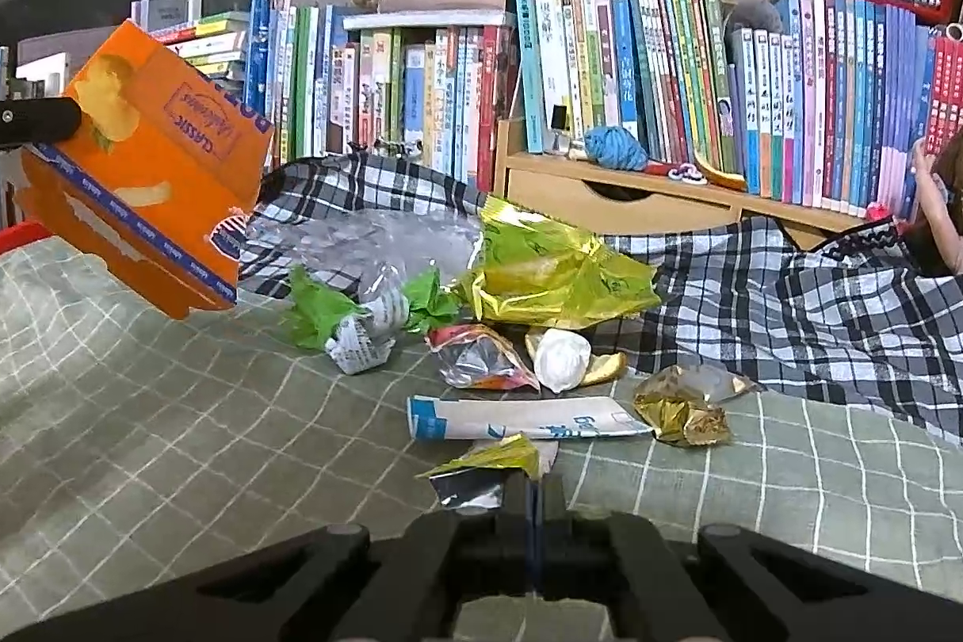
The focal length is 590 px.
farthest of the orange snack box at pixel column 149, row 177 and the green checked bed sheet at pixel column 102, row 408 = green checked bed sheet
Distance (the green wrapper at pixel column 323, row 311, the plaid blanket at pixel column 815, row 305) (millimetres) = 423
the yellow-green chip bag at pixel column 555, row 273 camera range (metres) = 0.323
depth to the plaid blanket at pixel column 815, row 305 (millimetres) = 506
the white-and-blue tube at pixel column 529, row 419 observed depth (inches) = 12.0
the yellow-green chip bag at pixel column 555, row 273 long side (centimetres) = 9.3
